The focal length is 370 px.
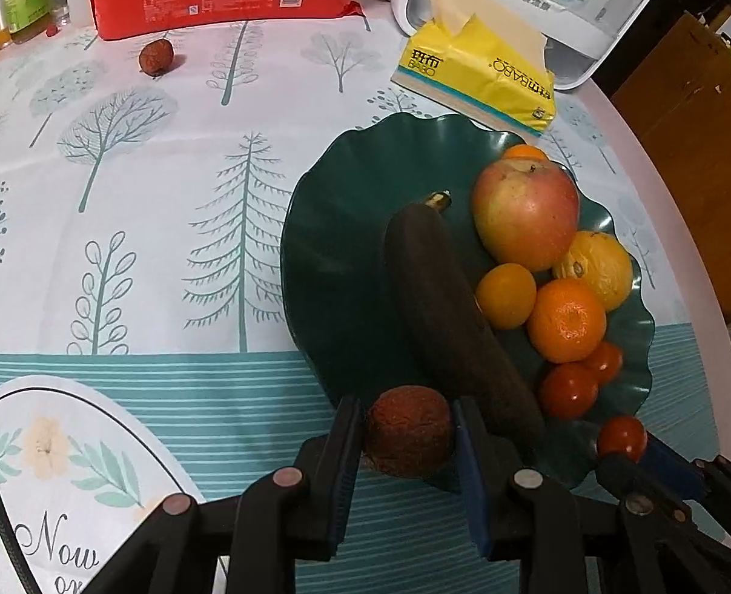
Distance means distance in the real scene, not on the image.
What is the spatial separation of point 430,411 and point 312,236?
10.3 cm

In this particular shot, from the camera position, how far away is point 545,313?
0.569 ft

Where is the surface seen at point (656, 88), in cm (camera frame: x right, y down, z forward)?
(143.9, -110.5, 123.7)

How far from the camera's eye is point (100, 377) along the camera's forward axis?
145mm

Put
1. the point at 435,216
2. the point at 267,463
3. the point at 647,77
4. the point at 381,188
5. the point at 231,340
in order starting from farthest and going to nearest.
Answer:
the point at 647,77 → the point at 381,188 → the point at 435,216 → the point at 231,340 → the point at 267,463

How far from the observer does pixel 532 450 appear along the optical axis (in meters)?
0.154

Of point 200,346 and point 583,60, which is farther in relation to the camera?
point 583,60

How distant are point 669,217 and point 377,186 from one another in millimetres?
374

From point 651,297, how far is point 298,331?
0.295 metres

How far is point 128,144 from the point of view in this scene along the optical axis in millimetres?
202

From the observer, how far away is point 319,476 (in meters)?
0.080

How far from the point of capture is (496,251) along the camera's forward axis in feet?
0.633

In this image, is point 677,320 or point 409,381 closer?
point 409,381

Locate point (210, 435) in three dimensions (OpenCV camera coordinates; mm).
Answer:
(-70, 60, 148)

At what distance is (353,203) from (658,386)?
26.1 cm

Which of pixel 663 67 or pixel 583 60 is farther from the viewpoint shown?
pixel 663 67

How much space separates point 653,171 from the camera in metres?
0.370

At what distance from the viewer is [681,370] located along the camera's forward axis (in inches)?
9.07

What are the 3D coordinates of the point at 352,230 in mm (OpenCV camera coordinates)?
(-7, -35, 195)

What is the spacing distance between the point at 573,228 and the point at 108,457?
0.874 feet

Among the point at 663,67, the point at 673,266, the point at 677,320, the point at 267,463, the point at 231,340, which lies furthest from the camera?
the point at 663,67

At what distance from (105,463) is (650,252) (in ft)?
1.447

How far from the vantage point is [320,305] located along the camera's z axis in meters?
0.166
